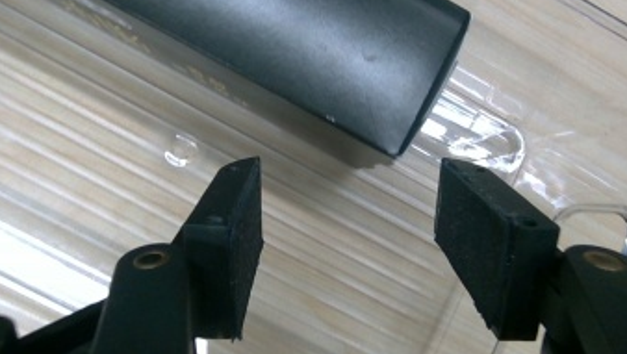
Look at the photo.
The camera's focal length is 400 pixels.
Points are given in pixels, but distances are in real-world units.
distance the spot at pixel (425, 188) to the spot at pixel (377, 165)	2cm
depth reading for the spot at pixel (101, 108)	16cm
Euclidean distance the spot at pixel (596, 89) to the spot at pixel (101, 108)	21cm
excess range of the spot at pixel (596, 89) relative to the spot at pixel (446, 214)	8cm
